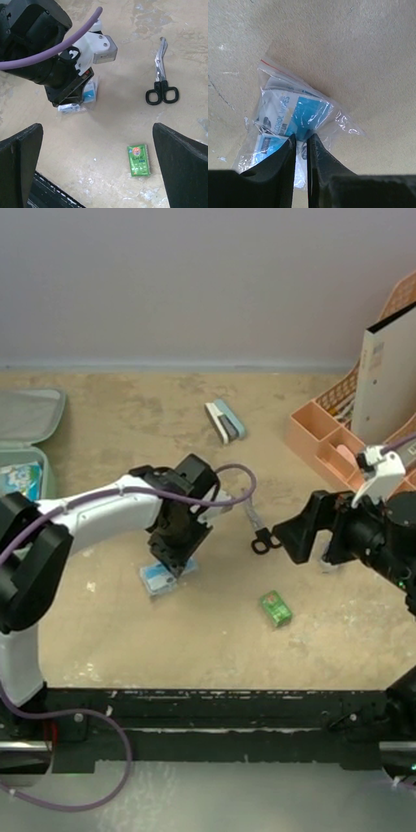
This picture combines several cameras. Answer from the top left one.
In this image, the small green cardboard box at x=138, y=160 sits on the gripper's right.
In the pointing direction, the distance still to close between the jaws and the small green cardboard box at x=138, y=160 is 5.8 centimeters.
